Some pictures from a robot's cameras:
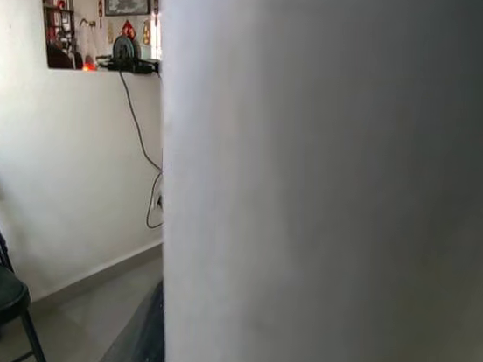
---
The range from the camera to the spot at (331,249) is two inches.
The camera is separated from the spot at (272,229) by two inches.
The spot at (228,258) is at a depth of two inches.
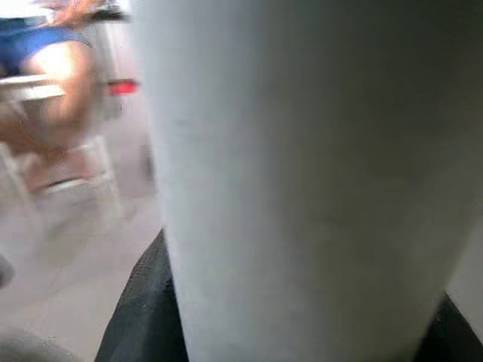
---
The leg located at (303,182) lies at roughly two inches from the camera.
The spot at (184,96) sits two inches from the camera.
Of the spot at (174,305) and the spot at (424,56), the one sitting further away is the spot at (174,305).
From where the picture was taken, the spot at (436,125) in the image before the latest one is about two inches away.
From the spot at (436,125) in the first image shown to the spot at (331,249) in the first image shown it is one inch.
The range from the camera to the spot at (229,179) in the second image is two inches.
